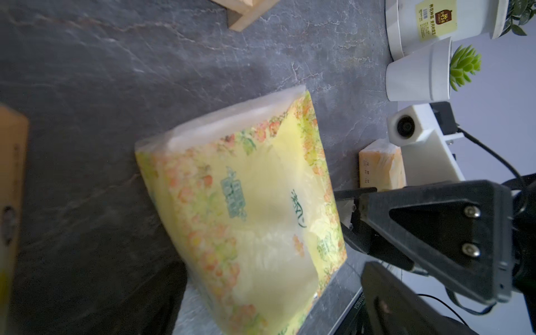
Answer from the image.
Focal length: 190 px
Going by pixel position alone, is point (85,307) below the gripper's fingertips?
Yes
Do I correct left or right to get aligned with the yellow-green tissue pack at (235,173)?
Left
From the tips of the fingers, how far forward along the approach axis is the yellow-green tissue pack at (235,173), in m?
0.006 meters
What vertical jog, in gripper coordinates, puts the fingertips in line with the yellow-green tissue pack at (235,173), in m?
Up: 0.050 meters
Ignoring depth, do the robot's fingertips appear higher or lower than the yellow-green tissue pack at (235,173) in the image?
Lower
